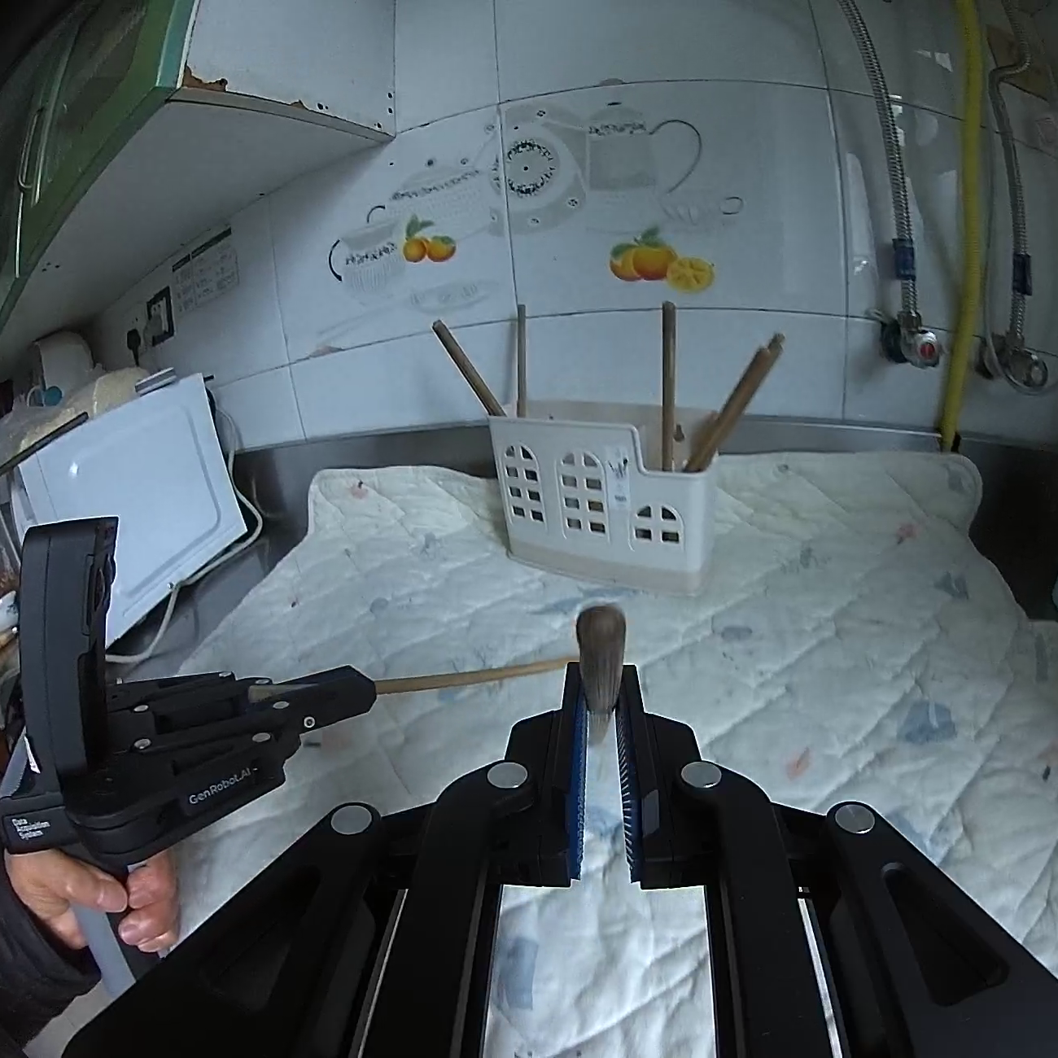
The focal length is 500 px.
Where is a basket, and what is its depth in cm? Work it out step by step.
Location: (584, 504)
Endpoints: (595, 580), (605, 404)
Apparent span = sqrt((605 - 595)^2 + (580 - 404)^2) = 176 px
Real span: about 15.4 cm
Depth = focal length * real span / apparent span = 500 * 15.4 / 176 = 43.8 cm
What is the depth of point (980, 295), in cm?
33.0
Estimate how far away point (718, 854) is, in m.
0.06
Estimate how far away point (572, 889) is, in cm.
20.1
